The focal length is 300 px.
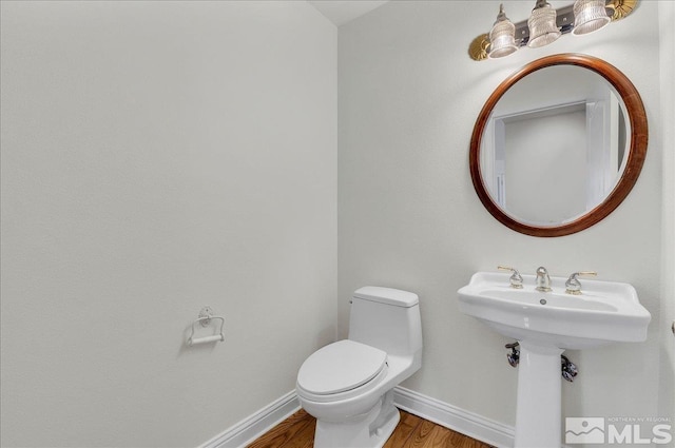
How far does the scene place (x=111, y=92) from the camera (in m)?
1.08

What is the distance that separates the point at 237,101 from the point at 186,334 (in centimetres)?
112

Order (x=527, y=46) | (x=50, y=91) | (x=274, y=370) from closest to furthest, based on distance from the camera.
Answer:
(x=50, y=91) < (x=527, y=46) < (x=274, y=370)

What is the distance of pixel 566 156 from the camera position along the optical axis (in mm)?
1356

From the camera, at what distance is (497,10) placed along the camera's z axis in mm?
1479

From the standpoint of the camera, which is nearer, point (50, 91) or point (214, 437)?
point (50, 91)

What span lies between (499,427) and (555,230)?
1005mm

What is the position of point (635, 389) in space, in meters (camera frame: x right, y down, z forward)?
(1.20, 0.67, 1.21)

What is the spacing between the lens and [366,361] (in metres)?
1.43

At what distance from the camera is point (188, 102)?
130 centimetres

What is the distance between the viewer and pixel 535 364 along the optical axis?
120 centimetres

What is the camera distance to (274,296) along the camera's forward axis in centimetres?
167

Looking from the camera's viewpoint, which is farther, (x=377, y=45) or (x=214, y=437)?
(x=377, y=45)

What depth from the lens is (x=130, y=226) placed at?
114cm

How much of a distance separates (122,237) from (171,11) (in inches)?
37.5

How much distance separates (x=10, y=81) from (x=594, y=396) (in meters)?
2.41

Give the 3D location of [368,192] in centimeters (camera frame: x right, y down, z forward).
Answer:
(20, -21, 195)

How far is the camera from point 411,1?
5.74ft

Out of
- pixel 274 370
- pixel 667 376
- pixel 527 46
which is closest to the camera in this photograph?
pixel 667 376

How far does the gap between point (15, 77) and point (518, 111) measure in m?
1.93

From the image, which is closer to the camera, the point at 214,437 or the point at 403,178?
the point at 214,437

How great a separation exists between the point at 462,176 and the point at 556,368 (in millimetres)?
940

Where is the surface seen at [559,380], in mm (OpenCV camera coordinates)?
(880, 619, 1188)
